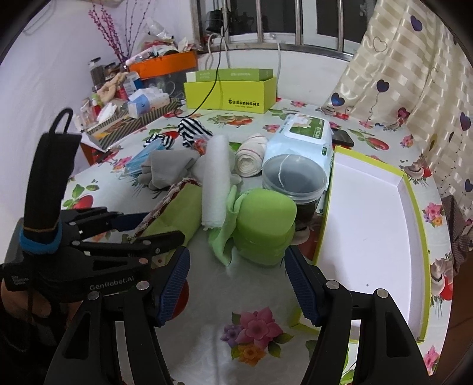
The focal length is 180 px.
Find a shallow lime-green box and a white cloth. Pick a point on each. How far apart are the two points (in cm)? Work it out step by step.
Shallow lime-green box: at (248, 96), depth: about 44.2 cm
White cloth: at (250, 154), depth: about 23.9 cm
Difference in the image plane: about 22.5 cm
Depth difference = 44.2 - 23.9 = 20.3 cm
Straight-line distance = sqrt(difference in the image plane^2 + depth difference^2) = sqrt(22.5^2 + 20.3^2) = 30.3 cm
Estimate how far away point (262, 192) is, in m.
0.161
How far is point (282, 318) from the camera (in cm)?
13.6
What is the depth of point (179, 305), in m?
0.148
